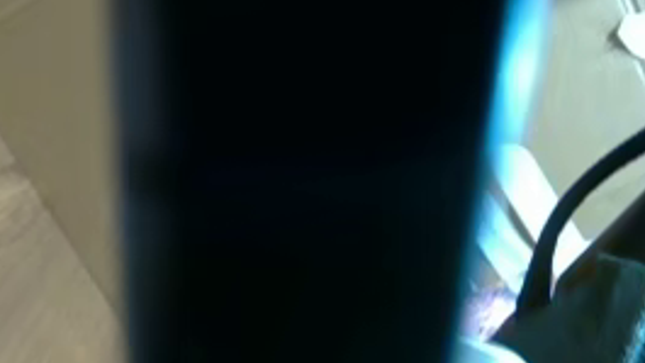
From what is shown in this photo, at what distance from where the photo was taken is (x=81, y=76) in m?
0.97

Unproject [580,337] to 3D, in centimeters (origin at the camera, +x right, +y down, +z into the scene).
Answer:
(4.1, 2.5, 13.3)

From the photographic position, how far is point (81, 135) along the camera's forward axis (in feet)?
3.24

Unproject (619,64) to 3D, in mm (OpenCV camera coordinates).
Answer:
(346, -135, 1008)

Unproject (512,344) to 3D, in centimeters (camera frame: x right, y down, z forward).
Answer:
(3.0, 2.7, 13.2)

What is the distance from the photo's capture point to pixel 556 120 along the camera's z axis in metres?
1.02

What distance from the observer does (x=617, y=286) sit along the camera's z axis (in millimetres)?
139

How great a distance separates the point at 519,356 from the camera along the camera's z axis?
123 mm

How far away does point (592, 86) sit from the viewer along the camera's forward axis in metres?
1.01

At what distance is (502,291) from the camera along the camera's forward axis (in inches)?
42.09

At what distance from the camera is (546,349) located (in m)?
0.13

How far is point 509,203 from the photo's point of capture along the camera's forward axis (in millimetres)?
1046
